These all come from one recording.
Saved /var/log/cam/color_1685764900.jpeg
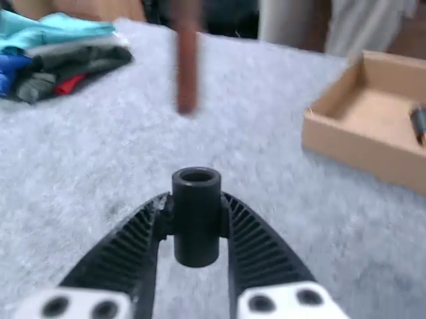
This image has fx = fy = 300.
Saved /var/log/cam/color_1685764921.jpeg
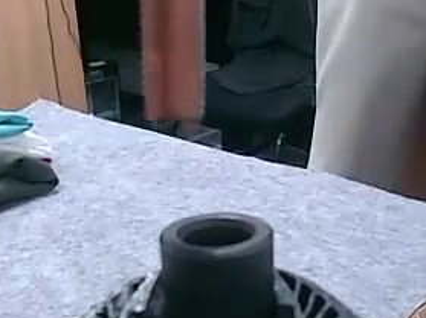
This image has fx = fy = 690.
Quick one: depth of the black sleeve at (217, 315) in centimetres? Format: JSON {"value_cm": 11.6}
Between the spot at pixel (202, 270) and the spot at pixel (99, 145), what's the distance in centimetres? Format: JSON {"value_cm": 56.4}
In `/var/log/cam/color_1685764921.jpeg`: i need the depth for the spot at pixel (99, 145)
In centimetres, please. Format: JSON {"value_cm": 66.8}
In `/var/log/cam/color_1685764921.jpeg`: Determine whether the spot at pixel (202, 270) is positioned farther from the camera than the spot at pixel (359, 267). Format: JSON {"value": false}
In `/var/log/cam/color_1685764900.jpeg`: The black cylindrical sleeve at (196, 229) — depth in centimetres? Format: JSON {"value_cm": 11.2}
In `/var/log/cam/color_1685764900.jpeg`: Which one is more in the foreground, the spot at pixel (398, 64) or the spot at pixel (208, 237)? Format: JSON {"value": "spot at pixel (208, 237)"}
